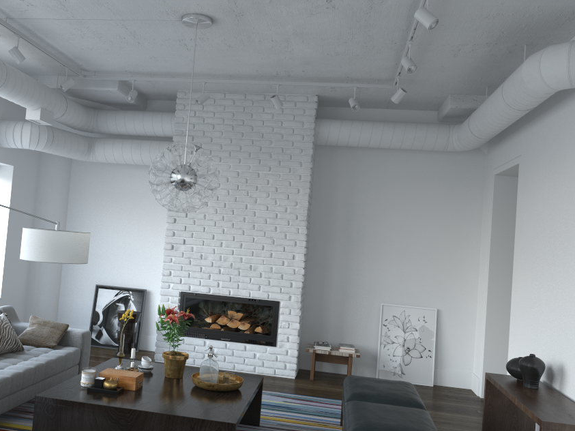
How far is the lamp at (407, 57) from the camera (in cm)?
472.5
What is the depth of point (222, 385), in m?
4.441
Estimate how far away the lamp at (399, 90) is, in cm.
566.4
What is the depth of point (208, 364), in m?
4.456
